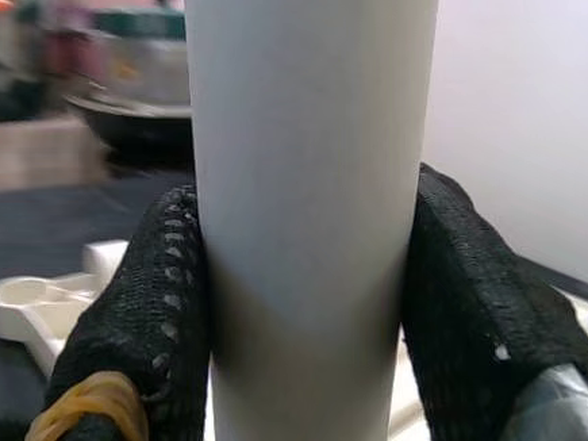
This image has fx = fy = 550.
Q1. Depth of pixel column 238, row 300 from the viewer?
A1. 0.078 meters

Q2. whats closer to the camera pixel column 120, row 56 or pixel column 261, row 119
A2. Pixel column 261, row 119

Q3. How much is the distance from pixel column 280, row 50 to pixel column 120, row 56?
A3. 0.992 meters

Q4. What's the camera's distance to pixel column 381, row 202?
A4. 0.072 meters

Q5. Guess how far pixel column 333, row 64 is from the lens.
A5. 0.063 meters

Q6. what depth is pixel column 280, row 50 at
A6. 0.063 meters

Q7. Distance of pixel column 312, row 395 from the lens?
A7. 0.083 meters

